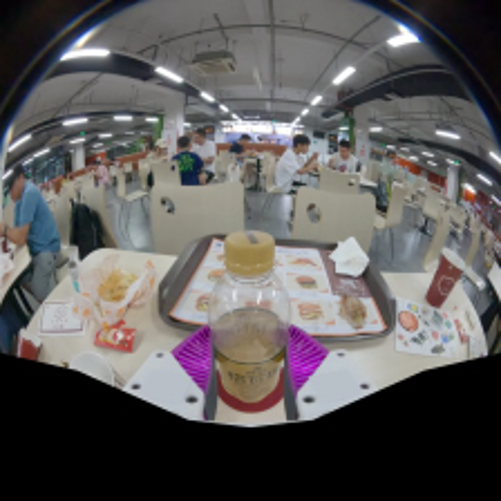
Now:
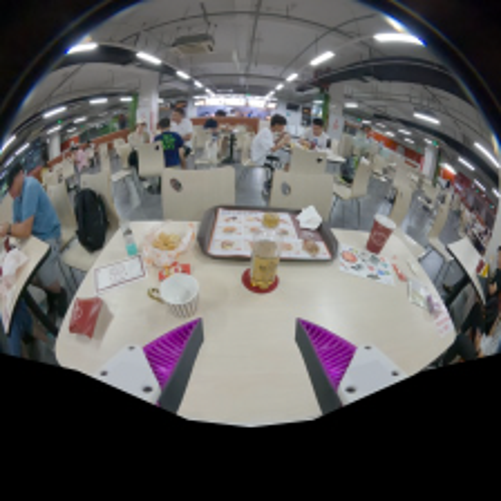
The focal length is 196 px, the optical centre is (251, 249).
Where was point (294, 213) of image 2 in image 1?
[325, 249]
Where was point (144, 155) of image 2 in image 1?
[159, 175]
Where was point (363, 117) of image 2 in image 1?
[387, 142]
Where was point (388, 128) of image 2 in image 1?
[411, 152]
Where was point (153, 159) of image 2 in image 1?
[168, 180]
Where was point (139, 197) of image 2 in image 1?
hidden
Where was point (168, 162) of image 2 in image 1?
[186, 185]
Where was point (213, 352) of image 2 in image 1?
out of view
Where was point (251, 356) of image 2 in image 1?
out of view
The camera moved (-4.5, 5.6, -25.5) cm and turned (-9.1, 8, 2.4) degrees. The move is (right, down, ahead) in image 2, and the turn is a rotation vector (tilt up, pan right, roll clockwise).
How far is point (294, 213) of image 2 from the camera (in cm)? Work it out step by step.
Match in image 1: (325, 249)
Lens distortion: small
With the camera's turn undone = (325, 249) rotated by (9.1, -8, -2.4) degrees = (295, 216)
Shift in y = 216 − 213 = 3 px, too small to triangulate
Depth by eye ≈ 74.3 cm
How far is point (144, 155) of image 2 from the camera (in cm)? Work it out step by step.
Match in image 1: (159, 175)
Lens distortion: too large to triangulate
Depth by eye ≈ 176.4 cm
